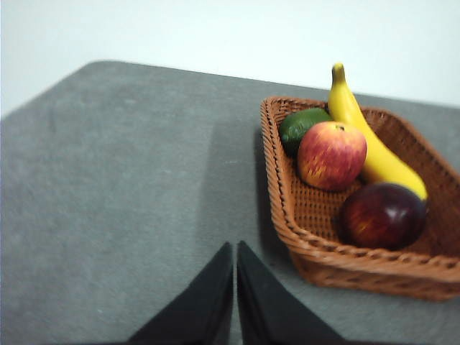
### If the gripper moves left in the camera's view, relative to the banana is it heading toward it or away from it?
away from it

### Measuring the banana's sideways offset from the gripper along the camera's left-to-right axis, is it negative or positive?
positive

